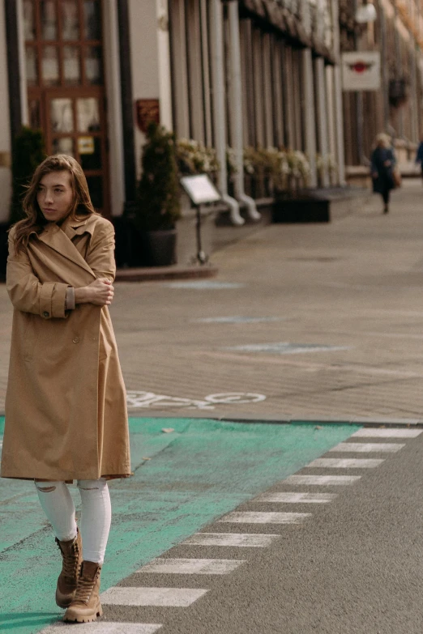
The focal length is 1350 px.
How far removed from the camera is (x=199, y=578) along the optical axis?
5211 millimetres

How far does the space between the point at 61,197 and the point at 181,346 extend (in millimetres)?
7280

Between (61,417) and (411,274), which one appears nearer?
(61,417)

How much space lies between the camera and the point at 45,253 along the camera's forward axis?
4816 millimetres

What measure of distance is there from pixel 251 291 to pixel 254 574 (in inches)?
460

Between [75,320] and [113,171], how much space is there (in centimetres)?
1628

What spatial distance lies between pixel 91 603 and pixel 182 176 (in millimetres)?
16116

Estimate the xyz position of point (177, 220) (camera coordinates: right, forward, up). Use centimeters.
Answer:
(-50, 1973, 141)

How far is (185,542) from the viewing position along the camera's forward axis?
580 centimetres

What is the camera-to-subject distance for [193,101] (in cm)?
2444

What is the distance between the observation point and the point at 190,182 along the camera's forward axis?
19406 millimetres

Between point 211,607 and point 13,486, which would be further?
point 13,486

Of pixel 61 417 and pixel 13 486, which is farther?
pixel 13 486

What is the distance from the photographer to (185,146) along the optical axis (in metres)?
21.8

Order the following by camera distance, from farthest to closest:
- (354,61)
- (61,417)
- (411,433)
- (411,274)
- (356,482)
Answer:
(354,61) > (411,274) > (411,433) > (356,482) > (61,417)

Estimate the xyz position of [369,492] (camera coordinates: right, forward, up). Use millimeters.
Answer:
(772, 6586, -857)

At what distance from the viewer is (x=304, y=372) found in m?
10.5

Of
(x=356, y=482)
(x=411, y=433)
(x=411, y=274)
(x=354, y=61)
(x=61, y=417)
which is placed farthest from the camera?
(x=354, y=61)

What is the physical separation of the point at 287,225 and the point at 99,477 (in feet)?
83.8

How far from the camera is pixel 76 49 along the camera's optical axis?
20766 millimetres

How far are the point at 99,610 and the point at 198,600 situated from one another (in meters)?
0.39

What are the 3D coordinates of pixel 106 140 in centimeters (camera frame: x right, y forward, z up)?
(-163, 2100, 275)

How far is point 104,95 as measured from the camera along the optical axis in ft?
68.4
